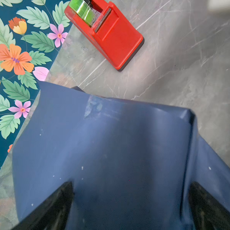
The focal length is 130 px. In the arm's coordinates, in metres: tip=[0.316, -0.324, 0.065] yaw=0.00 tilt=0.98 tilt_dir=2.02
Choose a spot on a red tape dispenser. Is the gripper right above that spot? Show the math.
Red tape dispenser: pixel (112, 37)
Where the gripper would land: (159, 184)
Error right in the image ≈ -0.031 m
Error up in the image ≈ 0.169 m
Image right, in the arm's axes = (cos(yaw), sin(yaw)) = (cos(0.00), sin(0.00)) = (1.000, 0.000)
Image up, in the arm's axes = (-sin(yaw), cos(yaw)) = (0.000, 1.000)
Move = error right × image right + error up × image up = -0.031 × (1.000, 0.000) + 0.169 × (0.000, 1.000) = (-0.031, 0.169) m
Target = tip + move = (0.316, -0.324) + (-0.031, 0.169) = (0.285, -0.155) m
Distance to move = √((-0.031)² + 0.169²) = 0.172 m
Lined up (within 0.02 m)? 0.172 ≥ 0.02, so no
